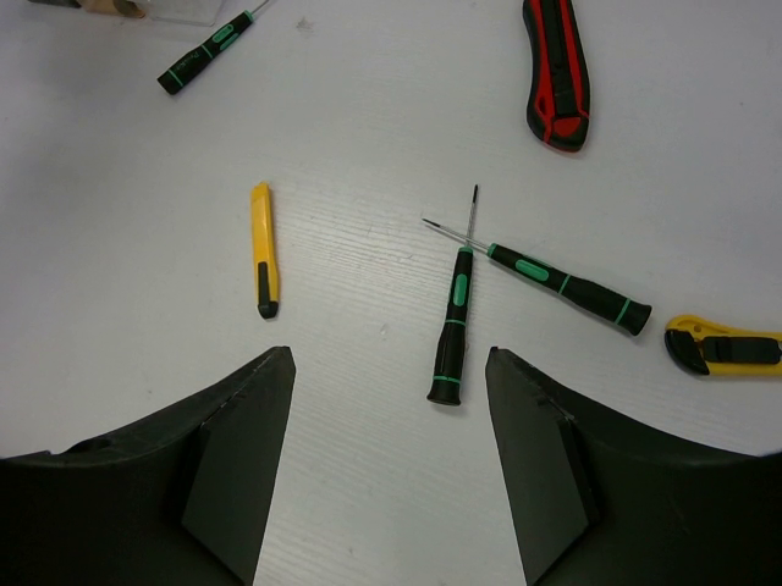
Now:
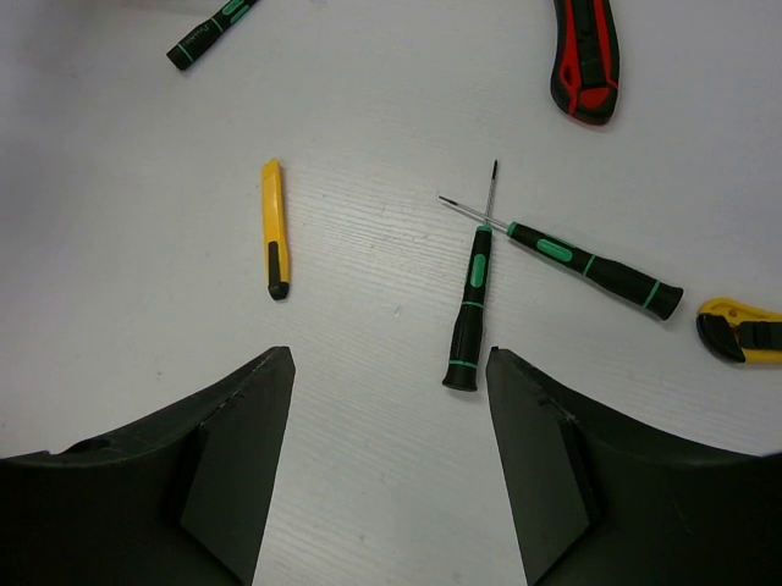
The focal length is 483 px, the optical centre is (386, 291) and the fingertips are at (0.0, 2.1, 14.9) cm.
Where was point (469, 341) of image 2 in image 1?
[452, 357]
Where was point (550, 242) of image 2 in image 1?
[528, 262]
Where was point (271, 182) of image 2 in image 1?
[261, 204]
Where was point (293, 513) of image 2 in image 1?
[283, 527]
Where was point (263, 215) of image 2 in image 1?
[252, 236]
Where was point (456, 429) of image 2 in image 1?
[441, 442]
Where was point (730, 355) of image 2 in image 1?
[695, 368]
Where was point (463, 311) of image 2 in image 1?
[447, 329]
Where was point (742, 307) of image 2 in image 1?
[706, 323]
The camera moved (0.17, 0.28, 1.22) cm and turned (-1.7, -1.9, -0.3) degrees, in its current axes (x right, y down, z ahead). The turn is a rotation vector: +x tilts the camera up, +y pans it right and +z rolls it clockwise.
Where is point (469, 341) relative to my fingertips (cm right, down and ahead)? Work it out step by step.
In image 1: (452, 357)
Lens distortion: small
With the camera's turn undone = (452, 357) rotated by (1.7, 1.9, 0.3) degrees = (468, 343)
Shift in y = 343 − 341 = 2 px, too small to triangulate
Depth by eye ≈ 26.5 cm
Right of the camera = (x − centre x) × depth / focal length = (469 − 386) × 26.5 / 483 = 4.6 cm
Down from the camera = (y − centre y) × depth / focal length = (341 − 291) × 26.5 / 483 = 2.7 cm
From the fingertips = (right, down, depth) − fingertips = (4.6, 2.7, 26.5) − (0.0, 2.1, 14.9) = (4.6, 0.6, 11.6) cm
Between the fingers? no
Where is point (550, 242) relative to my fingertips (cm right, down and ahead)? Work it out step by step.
In image 1: (528, 262)
Lens distortion: small
With the camera's turn undone = (528, 262) rotated by (1.7, 1.9, 0.3) degrees = (546, 248)
Shift in y = 248 − 242 = 6 px, too small to triangulate
Depth by eye ≈ 27.0 cm
Right of the camera = (x − centre x) × depth / focal length = (550 − 386) × 27.0 / 483 = 9.2 cm
Down from the camera = (y − centre y) × depth / focal length = (242 − 291) × 27.0 / 483 = -2.7 cm
From the fingertips = (right, down, depth) − fingertips = (9.2, -2.7, 27.0) − (0.0, 2.1, 14.9) = (9.2, -4.8, 12.1) cm
Between the fingers? no
